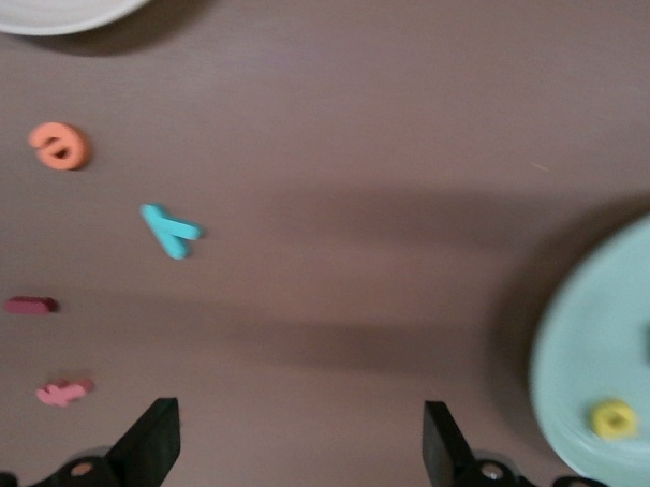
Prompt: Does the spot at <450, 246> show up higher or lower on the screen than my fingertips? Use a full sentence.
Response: In the frame, the spot at <450, 246> appears higher than the fingertips.

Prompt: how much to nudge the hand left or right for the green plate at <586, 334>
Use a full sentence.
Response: The arm's lateral step to align the jaws with the green plate at <586, 334> is 17 cm right.

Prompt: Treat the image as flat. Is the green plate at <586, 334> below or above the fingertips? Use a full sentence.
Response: The green plate at <586, 334> appears above the fingertips in the image.

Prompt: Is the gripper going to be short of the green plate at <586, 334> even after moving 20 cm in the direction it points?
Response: no

